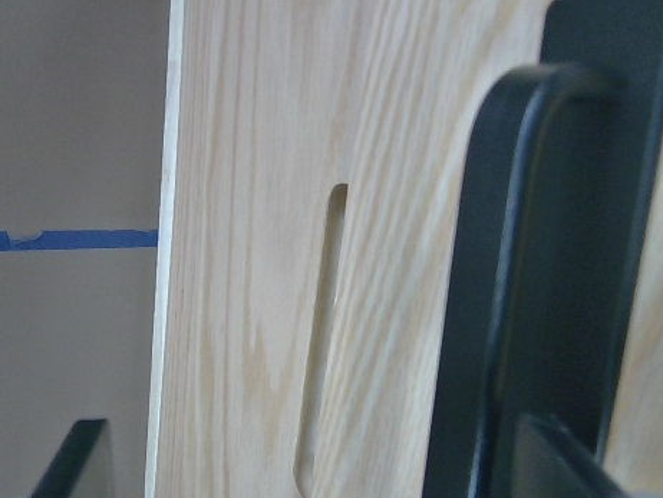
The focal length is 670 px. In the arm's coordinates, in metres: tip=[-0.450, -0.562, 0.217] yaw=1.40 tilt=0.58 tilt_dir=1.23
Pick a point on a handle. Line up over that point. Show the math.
Handle: at (482, 359)
Spot straight below the gripper: (56, 242)
Offset right in the picture: about 0.018 m
Offset up in the picture: about 0.026 m (as if seen from straight overhead; perspective puts the point's pixel below the landing spot)
Picture right, in the arm's axes = (cos(yaw), sin(yaw)) = (cos(1.40), sin(1.40)) = (0.170, 0.985)
Picture up, in the arm's axes = (-sin(yaw), cos(yaw)) = (-0.985, 0.170)
Move = offset right * picture right + offset up * picture up = 0.018 * (0.170, 0.985) + 0.026 * (-0.985, 0.170) = (-0.023, 0.022) m
New position = tip + move = (-0.450, -0.562) + (-0.023, 0.022) = (-0.473, -0.540) m
Length of the move = sqrt((-0.023)^2 + 0.022^2) = 0.032 m
Lined up to begin with (within 0.02 m)? 0.032 >= 0.02, so no
